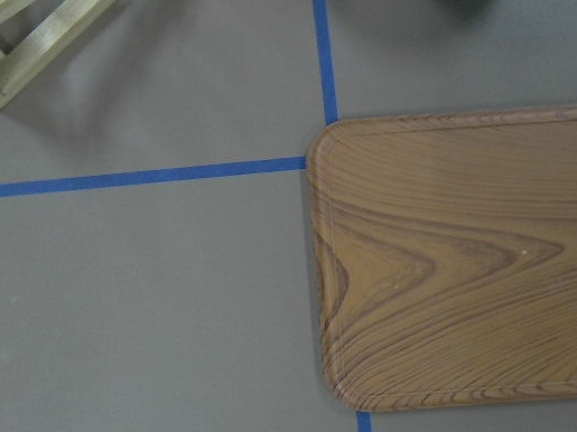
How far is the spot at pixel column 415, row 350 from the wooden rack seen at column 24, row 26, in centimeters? about 38.7 centimeters
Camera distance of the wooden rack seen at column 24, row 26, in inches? about 16.0 inches
